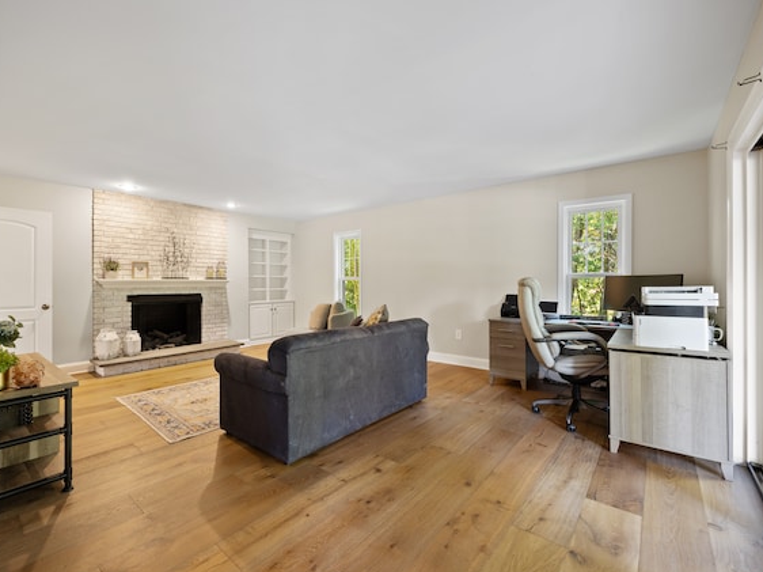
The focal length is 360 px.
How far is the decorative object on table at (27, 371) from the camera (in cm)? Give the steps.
Edge pixels: (10, 373), (44, 373)
True size ~ 18.8 cm
Apparent size = 44 - 10 = 34 px
Depth = focal length * true size / apparent size = 360 * 18.8 / 34 = 199.1 cm
